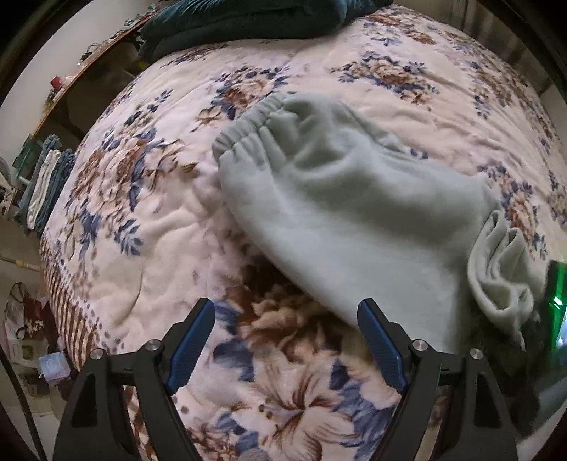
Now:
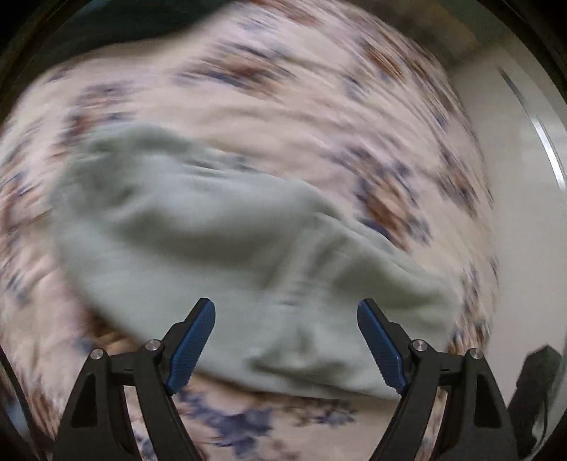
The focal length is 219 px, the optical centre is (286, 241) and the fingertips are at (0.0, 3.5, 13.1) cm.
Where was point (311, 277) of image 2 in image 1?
[489, 262]
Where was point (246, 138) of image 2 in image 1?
[415, 136]
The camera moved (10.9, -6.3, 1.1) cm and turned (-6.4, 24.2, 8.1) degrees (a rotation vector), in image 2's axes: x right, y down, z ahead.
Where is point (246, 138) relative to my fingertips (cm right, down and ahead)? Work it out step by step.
Match in image 1: (415, 136)
Lens distortion: too large to triangulate
Estimated depth ≈ 28.6 cm
Right of the camera ≈ -5.7 cm
Down from the camera ≈ -14.8 cm
From the fingertips = (right, down, depth) − fingertips = (-5.7, -14.8, 28.6) − (0.0, 3.5, 13.1) = (-5.7, -18.3, 15.5) cm
Between the fingers? no
